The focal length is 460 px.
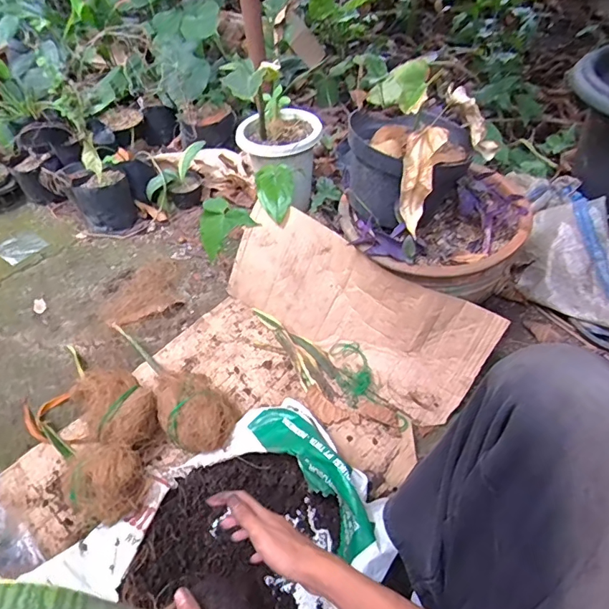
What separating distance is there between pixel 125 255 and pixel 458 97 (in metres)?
0.818

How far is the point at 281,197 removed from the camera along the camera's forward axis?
0.900 metres

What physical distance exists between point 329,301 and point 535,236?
474 mm

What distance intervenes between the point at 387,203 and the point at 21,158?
1.040 meters

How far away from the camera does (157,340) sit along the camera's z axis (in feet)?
3.139

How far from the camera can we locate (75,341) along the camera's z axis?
95.9 cm

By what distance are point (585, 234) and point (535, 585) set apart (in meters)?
0.767

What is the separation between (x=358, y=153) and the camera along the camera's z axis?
0.778 m

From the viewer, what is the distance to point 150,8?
1.595 meters

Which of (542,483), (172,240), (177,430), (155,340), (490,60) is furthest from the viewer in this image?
(490,60)

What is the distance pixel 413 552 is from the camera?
53.4 centimetres

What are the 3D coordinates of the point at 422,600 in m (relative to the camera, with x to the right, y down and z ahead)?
(0.133, 0.334, 0.522)

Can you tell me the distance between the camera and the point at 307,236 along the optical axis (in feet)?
2.922

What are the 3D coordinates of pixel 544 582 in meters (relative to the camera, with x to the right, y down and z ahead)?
(0.177, 0.205, 0.340)

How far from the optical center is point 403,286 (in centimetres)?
80.4

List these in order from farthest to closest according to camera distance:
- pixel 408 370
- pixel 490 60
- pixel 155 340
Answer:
pixel 490 60 → pixel 155 340 → pixel 408 370

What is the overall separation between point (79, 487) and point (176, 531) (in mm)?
159

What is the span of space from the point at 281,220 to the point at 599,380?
2.208 ft

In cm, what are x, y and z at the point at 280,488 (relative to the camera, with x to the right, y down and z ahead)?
(-3.8, 29.1, 72.9)

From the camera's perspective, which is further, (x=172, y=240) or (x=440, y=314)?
(x=172, y=240)

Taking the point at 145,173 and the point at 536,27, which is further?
the point at 536,27

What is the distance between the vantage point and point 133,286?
1044mm

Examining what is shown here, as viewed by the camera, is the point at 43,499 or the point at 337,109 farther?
the point at 337,109
